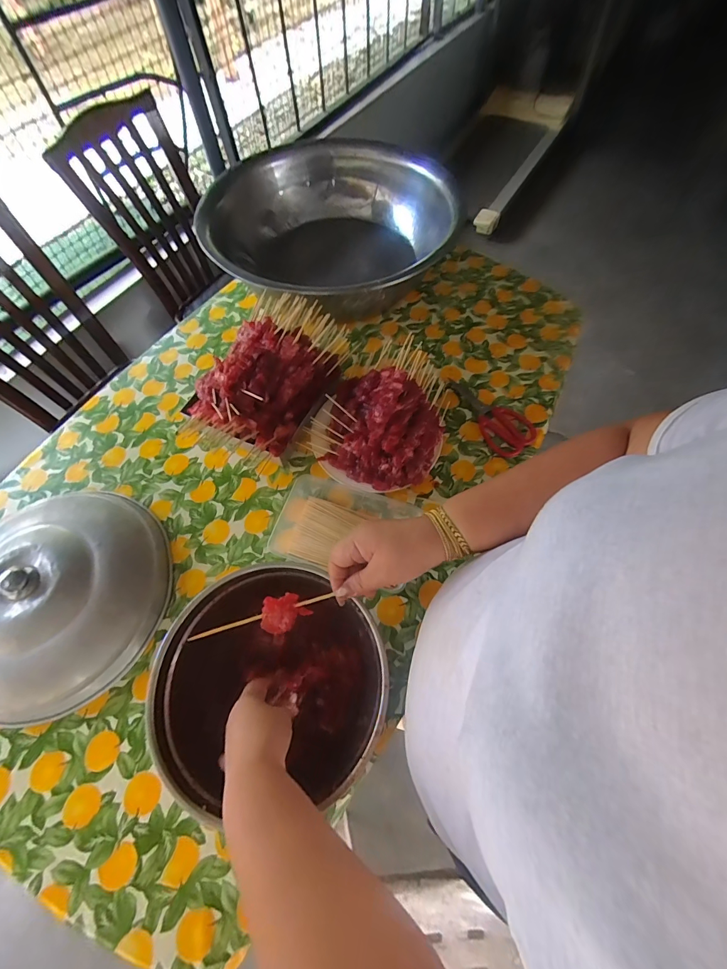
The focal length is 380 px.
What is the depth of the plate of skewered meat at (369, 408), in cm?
72.3
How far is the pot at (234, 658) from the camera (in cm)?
49.1
